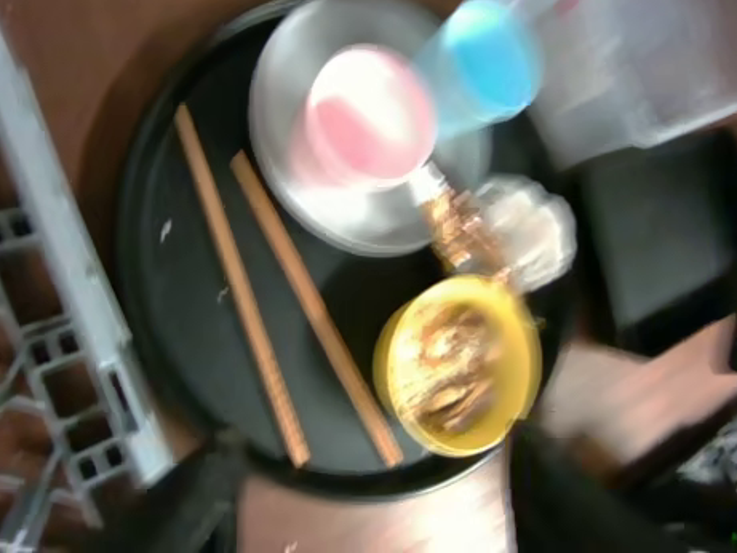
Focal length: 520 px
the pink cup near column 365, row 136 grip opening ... 0.078 m
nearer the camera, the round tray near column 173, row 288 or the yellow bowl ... The round tray
